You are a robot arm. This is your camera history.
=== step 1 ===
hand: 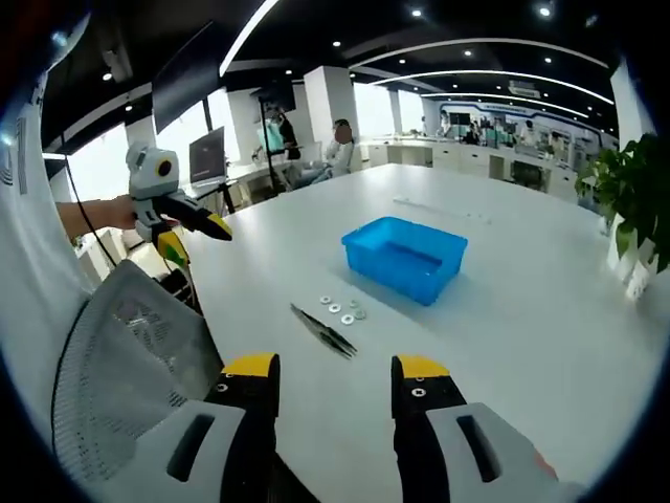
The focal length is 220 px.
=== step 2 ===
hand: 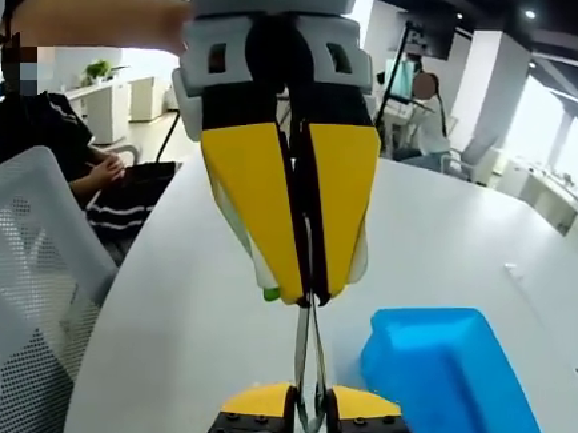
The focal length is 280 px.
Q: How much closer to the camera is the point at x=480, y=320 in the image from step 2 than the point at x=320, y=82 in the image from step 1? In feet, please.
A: 10.1 feet.
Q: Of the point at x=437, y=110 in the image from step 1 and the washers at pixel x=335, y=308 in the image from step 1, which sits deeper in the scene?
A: The point at x=437, y=110 in the image from step 1.
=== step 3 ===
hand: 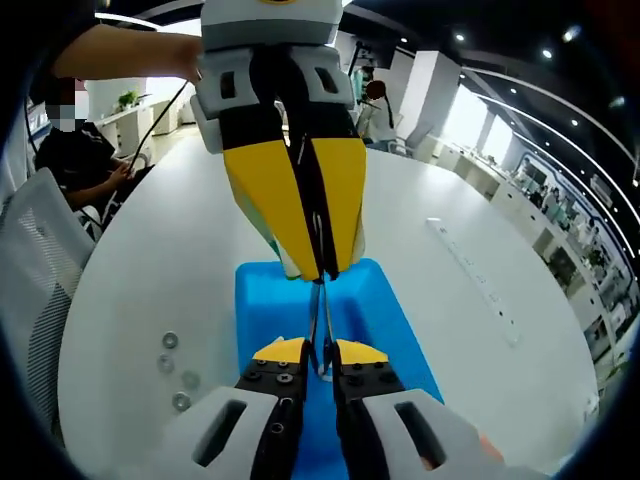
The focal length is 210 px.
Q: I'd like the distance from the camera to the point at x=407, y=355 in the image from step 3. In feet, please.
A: 0.4 feet.
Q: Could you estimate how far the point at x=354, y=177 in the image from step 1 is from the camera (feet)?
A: 3.2 feet.
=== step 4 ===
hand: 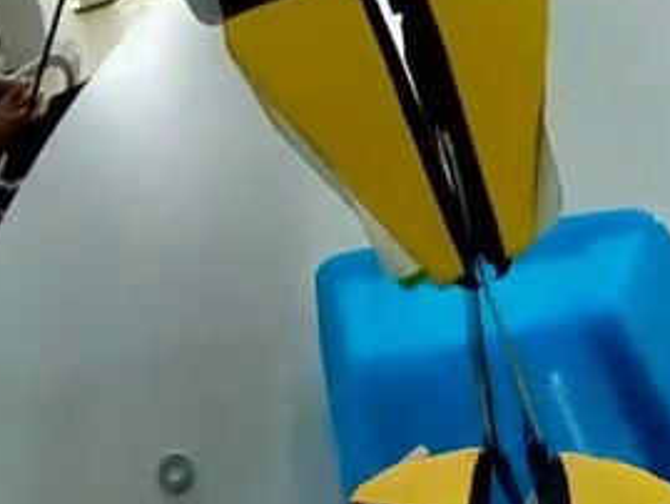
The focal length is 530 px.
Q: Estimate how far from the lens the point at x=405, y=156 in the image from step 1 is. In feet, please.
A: 9.9 feet.
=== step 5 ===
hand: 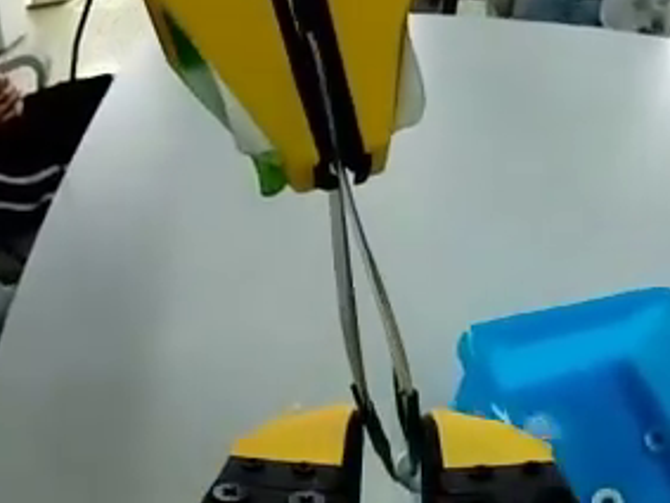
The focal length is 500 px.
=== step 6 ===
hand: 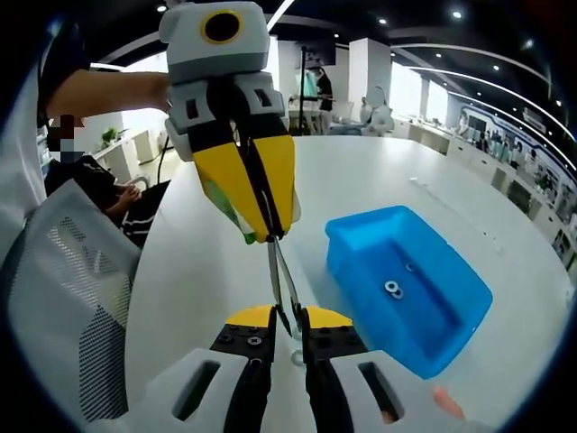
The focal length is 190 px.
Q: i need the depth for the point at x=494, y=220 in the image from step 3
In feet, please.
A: 1.8 feet.
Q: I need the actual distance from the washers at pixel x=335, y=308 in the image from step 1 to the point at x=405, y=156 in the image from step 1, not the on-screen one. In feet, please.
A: 10.9 feet.
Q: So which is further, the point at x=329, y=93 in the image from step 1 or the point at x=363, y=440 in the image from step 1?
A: The point at x=329, y=93 in the image from step 1.
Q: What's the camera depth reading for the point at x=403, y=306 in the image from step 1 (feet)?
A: 0.9 feet.
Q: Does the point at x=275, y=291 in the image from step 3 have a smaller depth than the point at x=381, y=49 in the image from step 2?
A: Yes.
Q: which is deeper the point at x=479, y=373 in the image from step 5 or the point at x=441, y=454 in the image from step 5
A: The point at x=479, y=373 in the image from step 5.
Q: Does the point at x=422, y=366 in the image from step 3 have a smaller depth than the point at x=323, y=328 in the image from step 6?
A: No.
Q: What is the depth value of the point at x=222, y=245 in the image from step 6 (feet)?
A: 0.8 feet.
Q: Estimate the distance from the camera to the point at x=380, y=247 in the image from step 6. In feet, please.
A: 0.7 feet.
